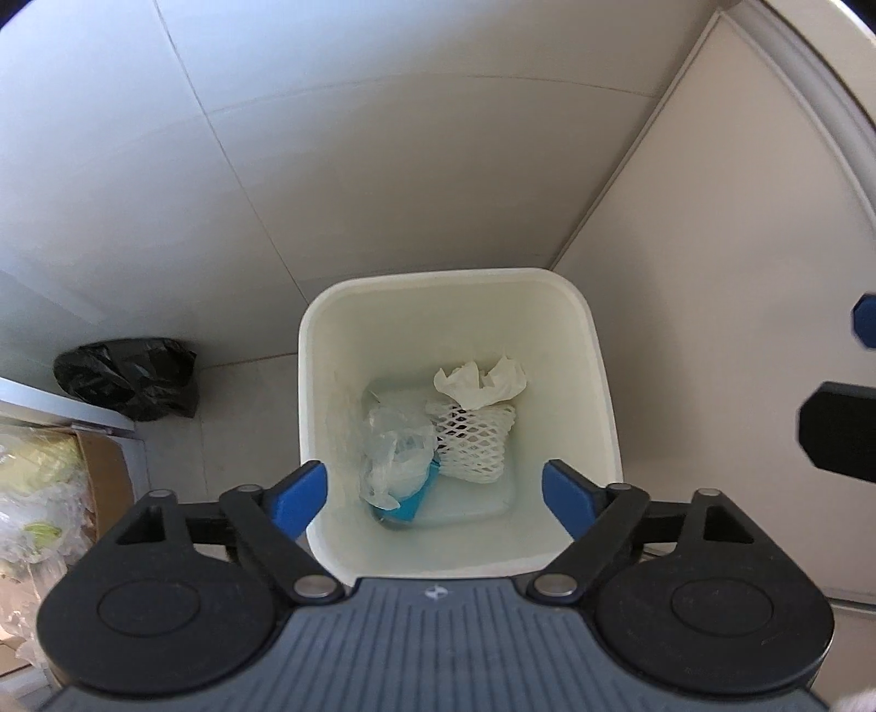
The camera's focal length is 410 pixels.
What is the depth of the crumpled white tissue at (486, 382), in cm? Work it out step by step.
Actual span ~ 9.2 cm
Edge pixels: (442, 393), (525, 373)
Apparent span = sqrt((525 - 442)**2 + (393 - 373)**2) = 85 px
Depth = focal length * actual span / apparent span = 410 * 9.2 / 85 = 44.4 cm
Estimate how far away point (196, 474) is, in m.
0.629
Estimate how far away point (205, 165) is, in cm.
24.8
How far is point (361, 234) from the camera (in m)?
0.390
